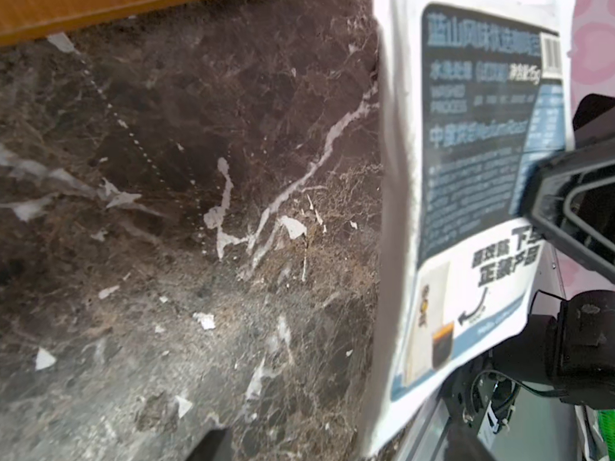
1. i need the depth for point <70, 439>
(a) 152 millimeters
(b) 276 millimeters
(a) 152 millimeters
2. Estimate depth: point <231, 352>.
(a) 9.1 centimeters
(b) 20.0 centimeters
(b) 20.0 centimeters
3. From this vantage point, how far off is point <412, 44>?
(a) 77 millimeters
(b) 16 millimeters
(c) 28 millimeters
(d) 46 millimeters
(a) 77 millimeters
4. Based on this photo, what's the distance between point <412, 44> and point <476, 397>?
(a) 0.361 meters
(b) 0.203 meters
(a) 0.361 meters
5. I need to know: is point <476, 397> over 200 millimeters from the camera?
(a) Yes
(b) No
(a) Yes
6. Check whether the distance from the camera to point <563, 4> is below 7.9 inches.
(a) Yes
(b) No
(a) Yes
